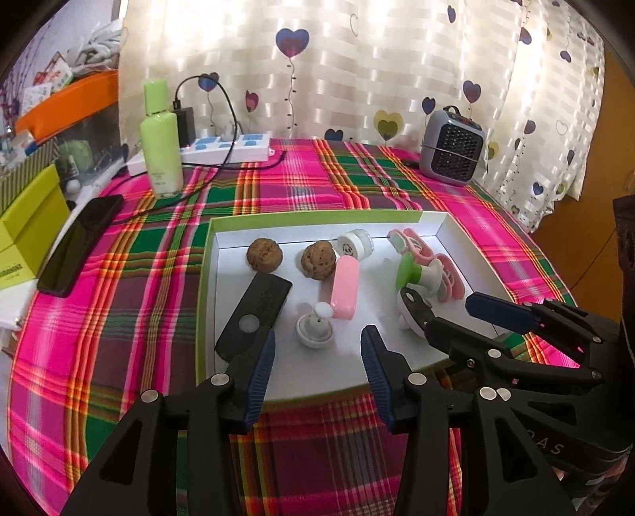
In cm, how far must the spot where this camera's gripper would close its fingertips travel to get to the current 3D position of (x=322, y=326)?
2.0

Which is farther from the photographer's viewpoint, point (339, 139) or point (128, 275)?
point (339, 139)

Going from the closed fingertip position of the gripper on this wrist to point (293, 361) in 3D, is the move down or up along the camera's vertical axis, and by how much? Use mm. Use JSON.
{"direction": "down", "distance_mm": 24}

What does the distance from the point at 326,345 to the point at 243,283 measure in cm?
8.0

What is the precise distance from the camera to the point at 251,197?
0.268 meters

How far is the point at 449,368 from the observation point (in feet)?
0.500

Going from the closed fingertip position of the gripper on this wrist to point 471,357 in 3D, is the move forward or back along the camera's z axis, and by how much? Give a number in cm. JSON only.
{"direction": "back", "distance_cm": 3.4}

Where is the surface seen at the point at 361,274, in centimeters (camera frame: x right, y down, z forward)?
(3.8, 0.4, 20.6)

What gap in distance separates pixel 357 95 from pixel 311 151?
0.184 m

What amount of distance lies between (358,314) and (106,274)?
235 millimetres

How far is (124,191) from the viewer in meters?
0.271

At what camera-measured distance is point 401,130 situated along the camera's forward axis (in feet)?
1.553

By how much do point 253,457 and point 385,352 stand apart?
9.7cm

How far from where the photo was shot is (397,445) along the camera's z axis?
117mm

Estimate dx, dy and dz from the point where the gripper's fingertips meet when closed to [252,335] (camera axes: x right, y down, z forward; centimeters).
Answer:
(-3.7, 0.3, 0.4)

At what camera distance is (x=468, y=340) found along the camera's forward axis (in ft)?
0.345

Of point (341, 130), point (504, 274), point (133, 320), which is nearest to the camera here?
point (133, 320)

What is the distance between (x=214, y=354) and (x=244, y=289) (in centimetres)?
5.8

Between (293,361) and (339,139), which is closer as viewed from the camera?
(293,361)

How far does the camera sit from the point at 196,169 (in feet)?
1.029

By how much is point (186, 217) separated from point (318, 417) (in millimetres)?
231

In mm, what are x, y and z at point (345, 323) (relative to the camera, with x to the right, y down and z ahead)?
(21, 39, 173)

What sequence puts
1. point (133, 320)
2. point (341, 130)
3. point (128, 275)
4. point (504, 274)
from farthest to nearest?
point (341, 130)
point (504, 274)
point (128, 275)
point (133, 320)

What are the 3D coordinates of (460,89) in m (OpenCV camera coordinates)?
(0.370, -0.466, 0.421)

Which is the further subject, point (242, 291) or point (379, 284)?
point (379, 284)

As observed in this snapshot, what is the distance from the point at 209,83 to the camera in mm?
353

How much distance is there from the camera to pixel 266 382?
9.3 cm
